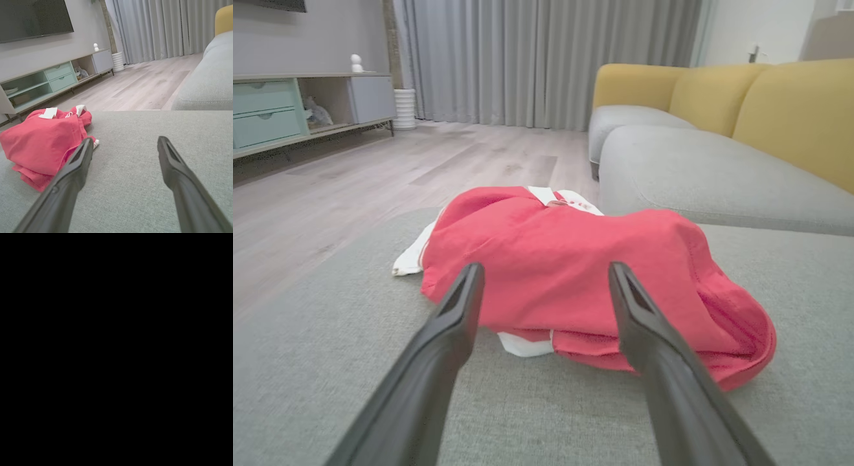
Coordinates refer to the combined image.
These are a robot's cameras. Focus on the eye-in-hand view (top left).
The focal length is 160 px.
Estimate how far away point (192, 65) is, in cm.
227.0
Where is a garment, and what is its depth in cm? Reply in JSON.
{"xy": [45, 142], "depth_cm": 25.6}
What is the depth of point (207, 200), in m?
0.061
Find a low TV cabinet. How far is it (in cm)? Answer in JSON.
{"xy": [45, 84], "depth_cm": 204.6}
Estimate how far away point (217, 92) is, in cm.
49.7
